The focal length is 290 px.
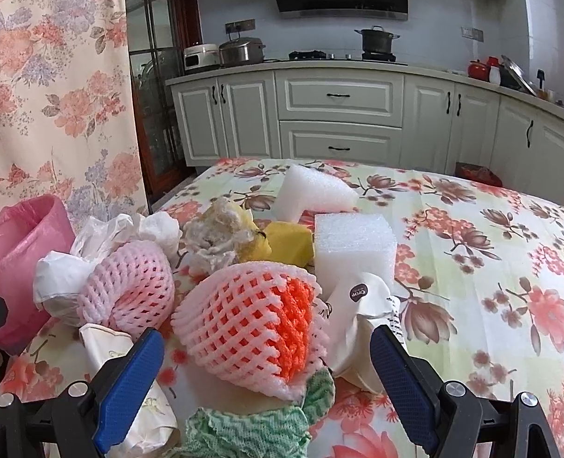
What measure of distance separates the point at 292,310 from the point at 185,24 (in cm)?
257.8

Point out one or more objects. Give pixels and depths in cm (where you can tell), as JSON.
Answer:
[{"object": "floral table", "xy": [521, 302]}, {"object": "green cloth", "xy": [247, 432], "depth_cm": 12.1}, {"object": "crumpled white paper cup", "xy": [359, 320], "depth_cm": 16.4}]

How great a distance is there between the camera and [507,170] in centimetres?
113.6

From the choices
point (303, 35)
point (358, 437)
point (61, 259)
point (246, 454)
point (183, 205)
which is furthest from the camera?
point (303, 35)

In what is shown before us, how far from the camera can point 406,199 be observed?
14.97 inches

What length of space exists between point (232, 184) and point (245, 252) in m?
0.256

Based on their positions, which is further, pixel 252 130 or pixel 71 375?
pixel 252 130

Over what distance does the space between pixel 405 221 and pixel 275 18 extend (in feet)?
6.974

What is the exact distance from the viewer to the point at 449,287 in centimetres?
23.6

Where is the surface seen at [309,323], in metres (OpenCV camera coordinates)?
(0.016, 0.053, 0.155)

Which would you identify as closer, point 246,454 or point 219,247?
point 246,454

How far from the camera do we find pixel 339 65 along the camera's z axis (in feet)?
4.495

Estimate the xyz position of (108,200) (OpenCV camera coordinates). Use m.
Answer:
(-0.429, -0.079, 0.619)

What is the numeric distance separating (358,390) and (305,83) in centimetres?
164.1

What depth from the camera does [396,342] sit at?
0.093 meters

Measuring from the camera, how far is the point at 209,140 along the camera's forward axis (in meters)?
1.897

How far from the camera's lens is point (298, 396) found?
0.136m

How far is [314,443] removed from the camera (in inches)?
5.48
